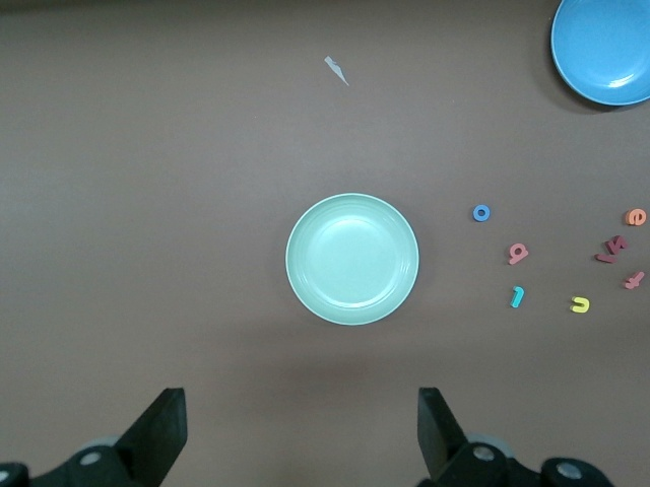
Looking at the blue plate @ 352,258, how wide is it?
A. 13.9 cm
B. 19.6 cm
B.
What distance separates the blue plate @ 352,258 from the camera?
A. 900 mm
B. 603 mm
B.
